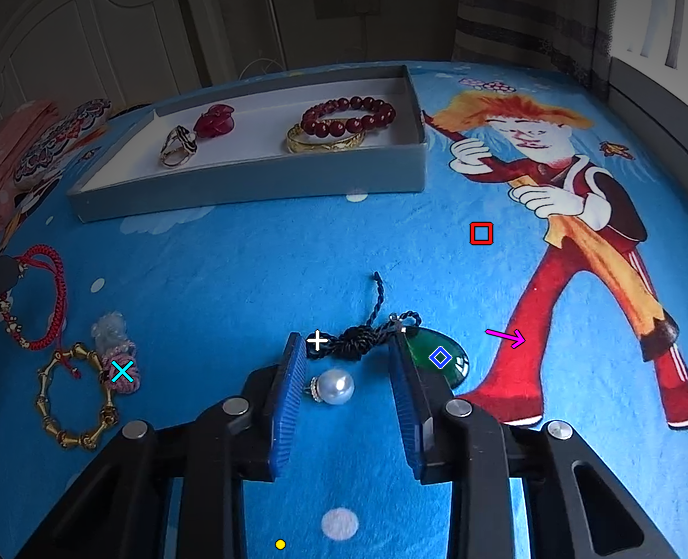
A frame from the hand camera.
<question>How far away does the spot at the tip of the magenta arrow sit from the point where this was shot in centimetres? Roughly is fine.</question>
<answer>13</answer>
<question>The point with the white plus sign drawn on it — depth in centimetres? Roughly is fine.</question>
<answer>14</answer>
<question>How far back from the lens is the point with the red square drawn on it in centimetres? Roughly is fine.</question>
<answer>17</answer>
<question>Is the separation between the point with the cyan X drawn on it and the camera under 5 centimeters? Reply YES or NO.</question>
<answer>NO.</answer>
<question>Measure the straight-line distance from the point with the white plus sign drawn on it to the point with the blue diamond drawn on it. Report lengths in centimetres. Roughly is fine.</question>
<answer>5</answer>
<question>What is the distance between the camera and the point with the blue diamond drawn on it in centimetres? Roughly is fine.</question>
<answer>12</answer>
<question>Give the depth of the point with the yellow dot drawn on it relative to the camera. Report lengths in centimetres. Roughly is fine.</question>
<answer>9</answer>
